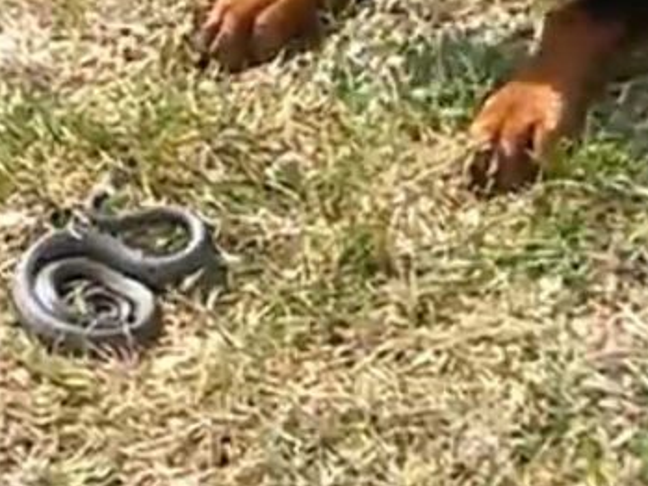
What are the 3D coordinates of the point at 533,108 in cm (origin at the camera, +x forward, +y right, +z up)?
(349, 27, 17)

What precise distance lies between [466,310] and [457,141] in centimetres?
33

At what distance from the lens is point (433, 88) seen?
3.60 m

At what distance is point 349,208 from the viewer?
3403 millimetres

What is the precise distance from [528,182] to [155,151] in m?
0.48

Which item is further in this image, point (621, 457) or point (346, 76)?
point (346, 76)

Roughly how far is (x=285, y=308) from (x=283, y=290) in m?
0.04

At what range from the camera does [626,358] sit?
3184 millimetres

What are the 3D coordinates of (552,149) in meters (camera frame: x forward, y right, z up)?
(3.46, 0.29, 0.12)

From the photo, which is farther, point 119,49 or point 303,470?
point 119,49

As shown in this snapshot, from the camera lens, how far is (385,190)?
343 cm

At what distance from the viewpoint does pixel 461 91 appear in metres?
3.60

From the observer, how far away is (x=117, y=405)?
3.13 metres

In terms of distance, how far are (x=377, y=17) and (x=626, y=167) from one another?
473 mm

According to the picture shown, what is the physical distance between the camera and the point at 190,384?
316cm

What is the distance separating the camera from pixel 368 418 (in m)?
3.11

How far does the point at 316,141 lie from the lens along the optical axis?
354 centimetres

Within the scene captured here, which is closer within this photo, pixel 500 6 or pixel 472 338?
pixel 472 338

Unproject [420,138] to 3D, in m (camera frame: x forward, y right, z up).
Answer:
(3.54, 0.13, 0.14)

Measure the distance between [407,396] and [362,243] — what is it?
262 mm

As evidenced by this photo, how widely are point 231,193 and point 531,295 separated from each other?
43 cm
